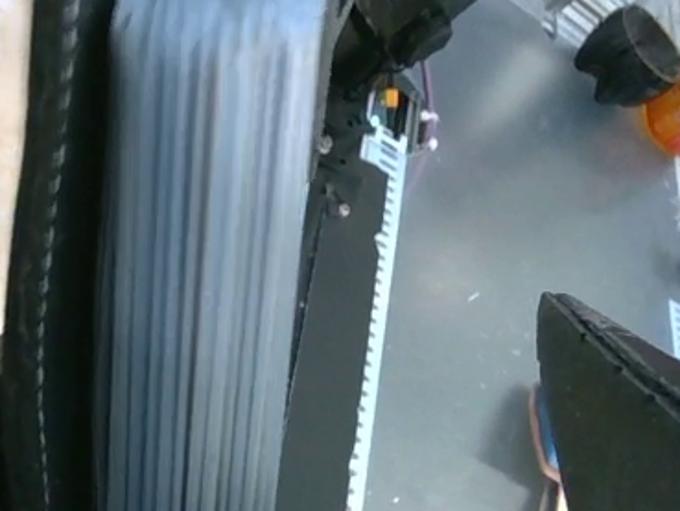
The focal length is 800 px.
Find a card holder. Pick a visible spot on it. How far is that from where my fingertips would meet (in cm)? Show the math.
Where the fingertips would meet: pixel (319, 312), depth ≈ 14.9 cm
Card holder: pixel (209, 318), depth ≈ 8.8 cm
Ahead = object depth − fingertip depth = 8.8 − 14.9 = -6.1 cm
Right of the fingertips ≈ -1.2 cm
Down from the fingertips ≈ -0.7 cm
Distance = √(ahead² + right² + down²) = √((-6.1)² + (-1.2)² + (-0.7)²) = 6.3 cm
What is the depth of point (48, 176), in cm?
7.7
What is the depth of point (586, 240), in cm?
76.0
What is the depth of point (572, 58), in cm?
89.9
